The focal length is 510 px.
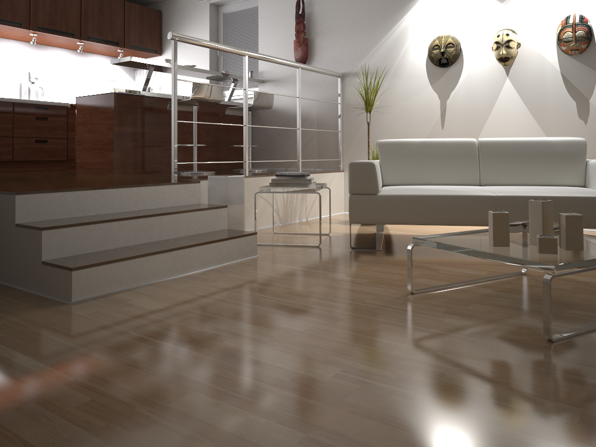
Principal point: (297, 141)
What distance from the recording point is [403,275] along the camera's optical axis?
2635 mm

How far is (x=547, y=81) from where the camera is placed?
4.29 meters

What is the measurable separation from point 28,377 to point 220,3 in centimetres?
583

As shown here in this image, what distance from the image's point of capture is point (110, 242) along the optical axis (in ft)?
8.51

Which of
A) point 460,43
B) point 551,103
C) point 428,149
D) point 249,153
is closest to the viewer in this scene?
point 428,149

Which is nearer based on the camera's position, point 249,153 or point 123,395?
point 123,395

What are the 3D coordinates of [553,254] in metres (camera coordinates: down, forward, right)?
(0.42, 1.89, 0.95)

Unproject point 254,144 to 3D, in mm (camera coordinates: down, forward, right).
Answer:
(25, 6185, -526)

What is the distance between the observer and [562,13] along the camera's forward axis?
4229 millimetres

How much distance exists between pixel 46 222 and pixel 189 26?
190 inches

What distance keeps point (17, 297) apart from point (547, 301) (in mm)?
2151

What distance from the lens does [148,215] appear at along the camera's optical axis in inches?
110

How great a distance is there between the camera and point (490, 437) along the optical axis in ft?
3.68

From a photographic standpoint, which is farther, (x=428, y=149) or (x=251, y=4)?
(x=251, y=4)

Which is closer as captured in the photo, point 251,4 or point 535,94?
point 535,94

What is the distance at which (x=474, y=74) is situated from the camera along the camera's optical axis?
15.3 feet

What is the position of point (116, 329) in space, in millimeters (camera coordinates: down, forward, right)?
(675, 1837, -656)

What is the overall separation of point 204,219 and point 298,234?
3.50ft

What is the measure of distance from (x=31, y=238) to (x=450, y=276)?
6.68 feet

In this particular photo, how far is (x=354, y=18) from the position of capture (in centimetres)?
539

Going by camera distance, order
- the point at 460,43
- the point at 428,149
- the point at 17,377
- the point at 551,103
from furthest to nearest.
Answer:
the point at 460,43
the point at 551,103
the point at 428,149
the point at 17,377

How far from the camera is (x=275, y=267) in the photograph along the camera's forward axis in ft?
9.28

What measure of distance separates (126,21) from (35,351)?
578 cm
